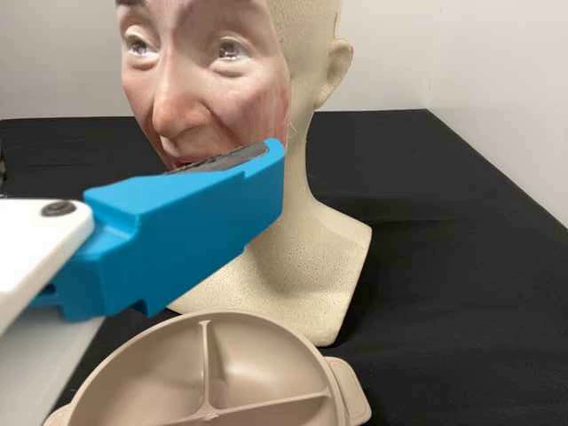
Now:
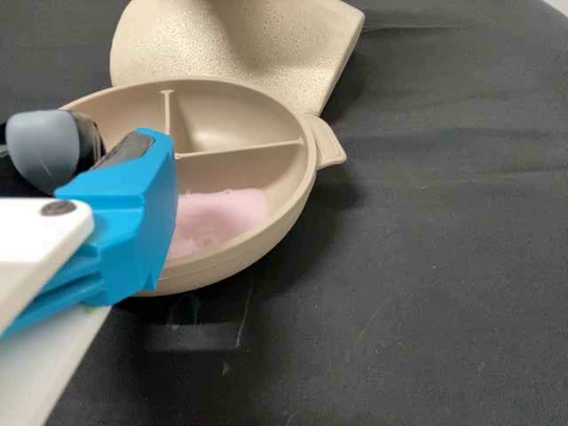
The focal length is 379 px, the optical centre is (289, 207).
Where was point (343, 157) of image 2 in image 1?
[369, 414]
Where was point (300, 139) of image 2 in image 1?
[327, 390]
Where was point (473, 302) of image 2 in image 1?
out of view
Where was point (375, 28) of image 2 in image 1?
[376, 222]
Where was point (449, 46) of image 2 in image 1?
[444, 244]
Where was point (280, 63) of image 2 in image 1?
[302, 288]
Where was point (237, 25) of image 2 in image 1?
[266, 257]
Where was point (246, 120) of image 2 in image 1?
[274, 350]
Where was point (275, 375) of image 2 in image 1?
out of view
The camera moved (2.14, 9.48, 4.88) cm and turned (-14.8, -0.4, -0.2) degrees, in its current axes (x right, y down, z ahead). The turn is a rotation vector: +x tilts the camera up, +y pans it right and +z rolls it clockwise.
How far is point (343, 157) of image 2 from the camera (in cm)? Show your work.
Same point in image 1: (369, 414)
Lens distortion: small
Without the rotation = (369, 414) rotated by (14.8, 0.4, 0.2) degrees = (363, 301)
Parallax in y = 301 - 157 = 144 px
Pixels from centre = 301 - 207 = 94 px
Depth = (focal length * move down - pixels from centre * move ahead) / parallax = (379 * 9.48 - 94 * 4.88) / 144 = (3592.92 - 458.72) / 144 = 3134.2 / 144 = 21.8 cm
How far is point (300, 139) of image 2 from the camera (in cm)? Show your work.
Same point in image 1: (327, 390)
Lens distortion: small
Without the rotation = (327, 390) rotated by (14.8, 0.4, 0.2) degrees = (326, 281)
Parallax in y = 281 - 139 = 142 px
Pixels from centre = 281 - 207 = 74 px
Depth = (focal length * move down - pixels from centre * move ahead) / parallax = (379 * 9.48 - 74 * 4.88) / 142 = (3592.92 - 361.12) / 142 = 3231.8 / 142 = 22.8 cm
